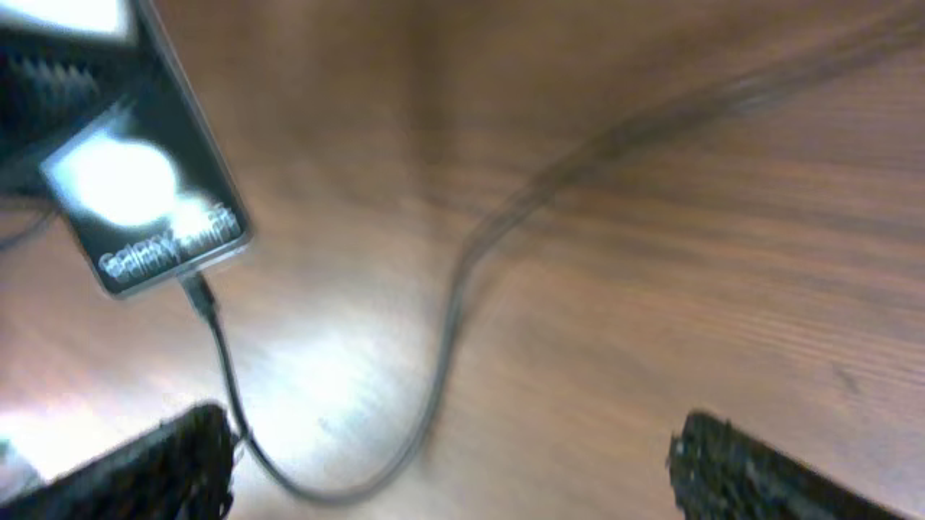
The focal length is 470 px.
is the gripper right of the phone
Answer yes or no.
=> Yes
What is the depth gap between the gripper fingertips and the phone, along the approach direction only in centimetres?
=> Roughly 12.1 centimetres
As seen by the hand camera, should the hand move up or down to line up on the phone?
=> Up
